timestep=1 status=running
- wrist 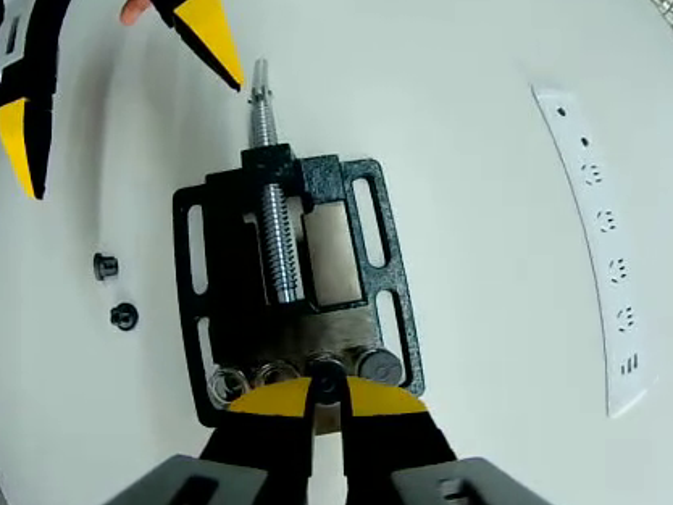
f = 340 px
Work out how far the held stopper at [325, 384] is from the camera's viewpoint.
13.0 centimetres.
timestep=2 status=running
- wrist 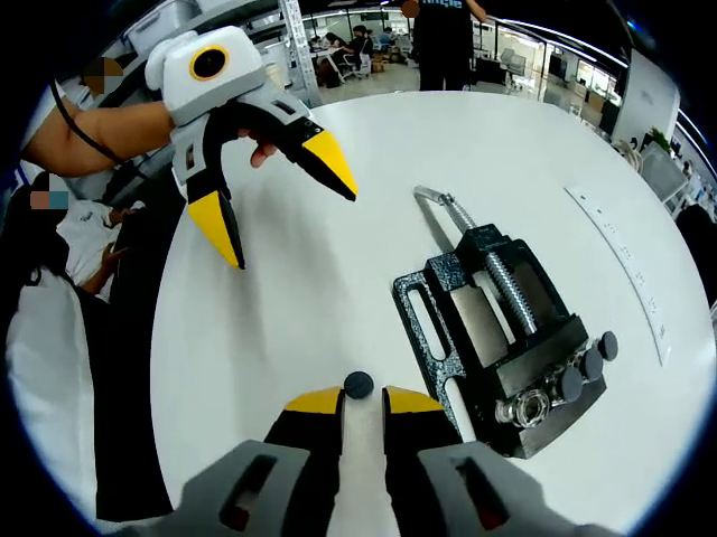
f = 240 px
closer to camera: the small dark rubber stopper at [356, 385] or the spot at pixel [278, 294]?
The small dark rubber stopper at [356, 385].
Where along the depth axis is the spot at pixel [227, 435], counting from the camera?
13.3 centimetres.
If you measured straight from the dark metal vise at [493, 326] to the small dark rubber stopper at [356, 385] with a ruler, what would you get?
9.5 centimetres.
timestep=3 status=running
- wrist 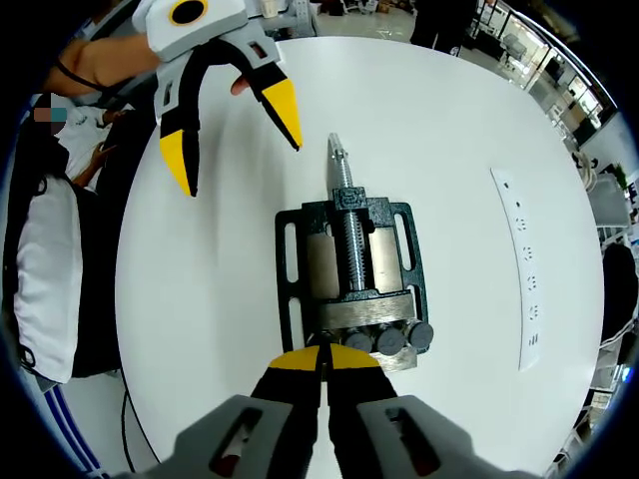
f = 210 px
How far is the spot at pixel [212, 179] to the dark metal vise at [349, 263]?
19.4 centimetres.
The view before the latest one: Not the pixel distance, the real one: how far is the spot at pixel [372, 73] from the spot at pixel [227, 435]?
500.6 centimetres.
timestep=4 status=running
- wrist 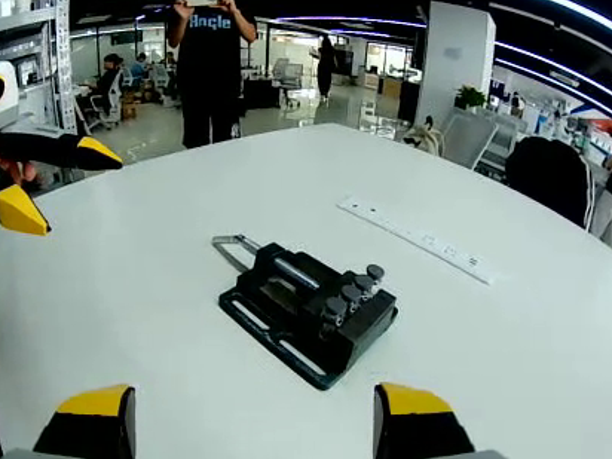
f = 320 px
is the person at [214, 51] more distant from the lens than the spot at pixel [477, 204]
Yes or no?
Yes.
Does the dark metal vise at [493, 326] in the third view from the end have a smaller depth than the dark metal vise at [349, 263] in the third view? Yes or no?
Yes.
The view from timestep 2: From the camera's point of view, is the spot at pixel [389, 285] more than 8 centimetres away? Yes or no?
Yes.
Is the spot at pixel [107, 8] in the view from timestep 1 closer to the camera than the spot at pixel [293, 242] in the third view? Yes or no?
No.
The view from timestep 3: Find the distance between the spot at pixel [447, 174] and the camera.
21.9 centimetres.
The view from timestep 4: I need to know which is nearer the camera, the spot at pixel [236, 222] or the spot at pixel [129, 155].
The spot at pixel [236, 222].
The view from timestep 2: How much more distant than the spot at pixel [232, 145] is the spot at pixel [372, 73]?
280.7 centimetres.
